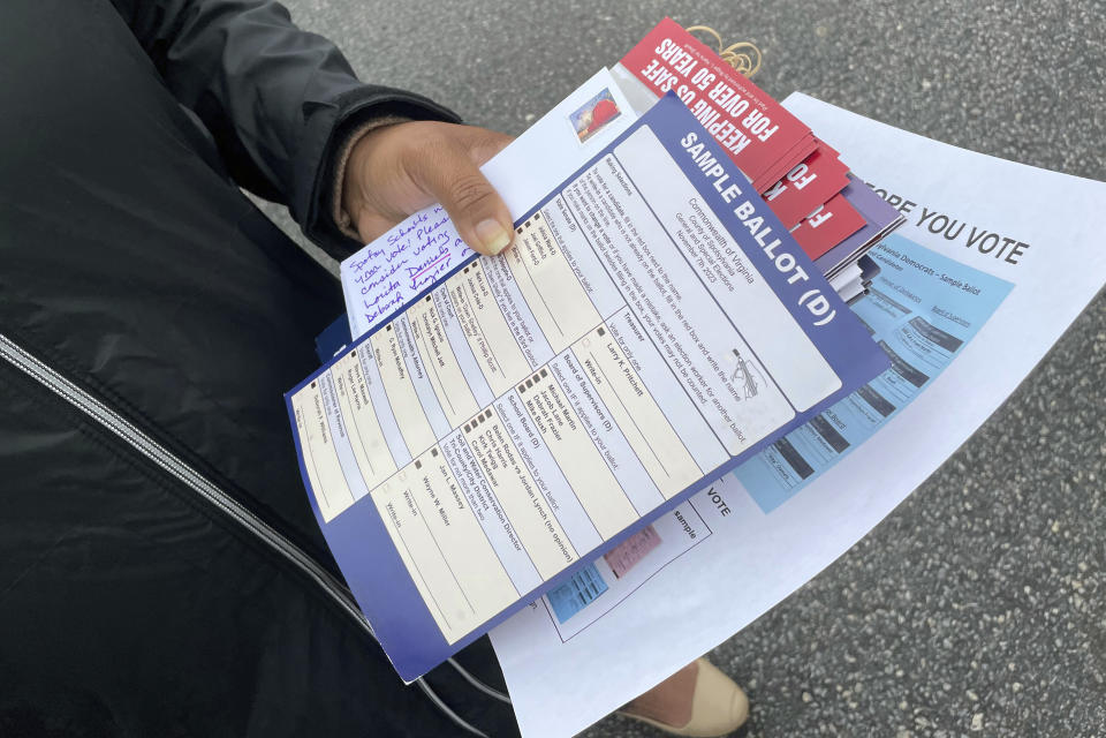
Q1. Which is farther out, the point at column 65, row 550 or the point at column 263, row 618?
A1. point at column 263, row 618

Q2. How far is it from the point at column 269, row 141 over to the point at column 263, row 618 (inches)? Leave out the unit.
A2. 11.0

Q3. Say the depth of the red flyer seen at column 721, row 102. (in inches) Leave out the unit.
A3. 15.7

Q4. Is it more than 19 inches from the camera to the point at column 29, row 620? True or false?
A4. false

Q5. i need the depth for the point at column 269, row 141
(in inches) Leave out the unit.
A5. 19.8

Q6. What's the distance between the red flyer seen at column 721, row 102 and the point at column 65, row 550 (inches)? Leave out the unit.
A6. 14.5

